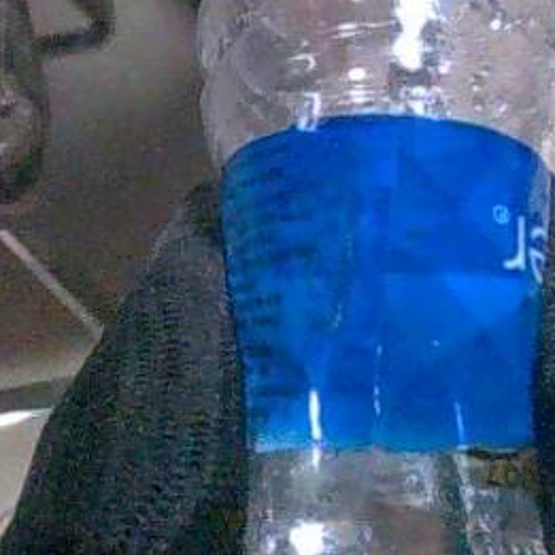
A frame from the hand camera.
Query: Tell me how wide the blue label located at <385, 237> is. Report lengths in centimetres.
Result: I'd put it at 2.6 centimetres.
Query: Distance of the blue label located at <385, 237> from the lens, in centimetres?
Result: About 6.8 centimetres.
